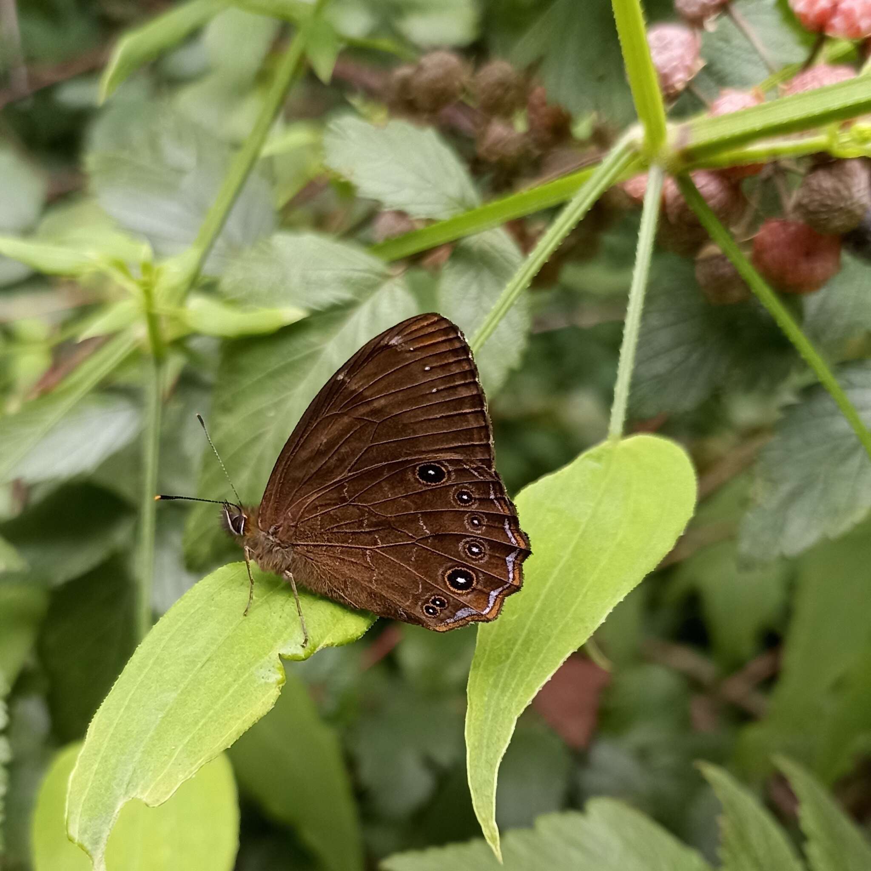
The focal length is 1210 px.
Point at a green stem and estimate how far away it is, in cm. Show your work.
Pixel: (637, 300)
Opposite edges: (613, 439), (655, 165)
Apparent span = √((655 − 613)² + (439 − 165)²) = 277 px
Physical span ≈ 3.0 cm
Depth = focal length × physical span / apparent span = 1210 × 3.0 / 277 = 13.1 cm
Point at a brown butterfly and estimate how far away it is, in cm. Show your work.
Pixel: (394, 488)
Opposite edges: (383, 614), (409, 319)
Apparent span = √((409 − 383)² + (614 − 319)²) = 296 px
Physical span ≈ 3.4 cm
Depth = focal length × physical span / apparent span = 1210 × 3.4 / 296 = 13.9 cm
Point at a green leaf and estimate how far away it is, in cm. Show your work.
Pixel: (570, 582)
Opposite edges: (473, 801), (650, 436)
Apparent span = √((650 − 473)² + (801 − 436)²) = 406 px
Physical span ≈ 3.9 cm
Depth = focal length × physical span / apparent span = 1210 × 3.9 / 406 = 11.6 cm
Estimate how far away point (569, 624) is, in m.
0.11
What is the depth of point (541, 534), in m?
0.12
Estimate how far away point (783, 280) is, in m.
0.14
